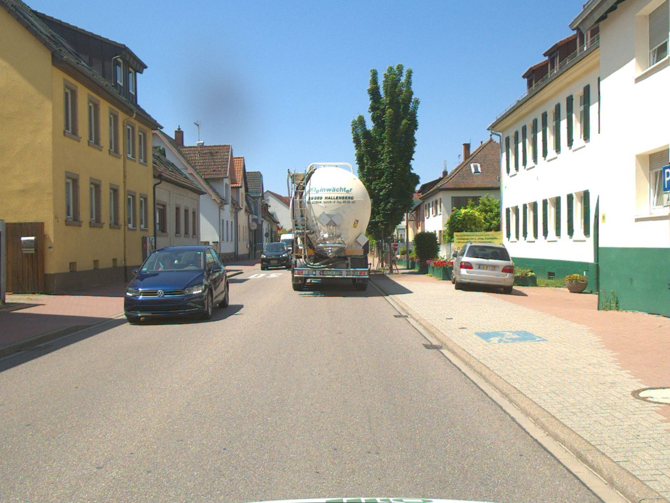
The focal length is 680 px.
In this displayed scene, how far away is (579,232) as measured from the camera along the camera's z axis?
2566 cm

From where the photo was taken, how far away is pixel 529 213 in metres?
32.4

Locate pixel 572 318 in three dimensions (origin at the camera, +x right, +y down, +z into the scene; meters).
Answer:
(4.56, 1.22, 12.93)

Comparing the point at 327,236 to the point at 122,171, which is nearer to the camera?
the point at 327,236

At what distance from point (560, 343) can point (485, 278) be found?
34.1 ft

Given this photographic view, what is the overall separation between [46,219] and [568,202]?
19.0 metres

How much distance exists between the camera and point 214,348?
33.6ft

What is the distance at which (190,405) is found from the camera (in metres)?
6.58

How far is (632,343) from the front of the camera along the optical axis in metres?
9.54

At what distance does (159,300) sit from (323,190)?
7106mm

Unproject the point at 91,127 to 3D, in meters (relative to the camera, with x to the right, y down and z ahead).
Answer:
(-8.71, -4.22, 24.27)

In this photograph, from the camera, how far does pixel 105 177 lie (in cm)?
2513

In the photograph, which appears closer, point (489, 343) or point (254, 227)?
point (489, 343)

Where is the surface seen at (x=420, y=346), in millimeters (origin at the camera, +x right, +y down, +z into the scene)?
(1332, 1402, 10503)

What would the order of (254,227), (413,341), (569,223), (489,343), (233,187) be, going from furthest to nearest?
(254,227), (233,187), (569,223), (413,341), (489,343)

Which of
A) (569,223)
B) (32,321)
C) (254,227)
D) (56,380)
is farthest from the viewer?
(254,227)

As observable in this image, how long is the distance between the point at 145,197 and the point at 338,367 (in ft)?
76.9

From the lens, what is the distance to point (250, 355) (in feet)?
31.5

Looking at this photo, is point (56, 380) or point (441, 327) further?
point (441, 327)

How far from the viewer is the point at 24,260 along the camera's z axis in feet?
66.3

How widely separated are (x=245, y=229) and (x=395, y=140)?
36983mm

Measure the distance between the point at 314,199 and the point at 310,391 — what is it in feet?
42.9

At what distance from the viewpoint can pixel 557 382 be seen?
23.8 feet
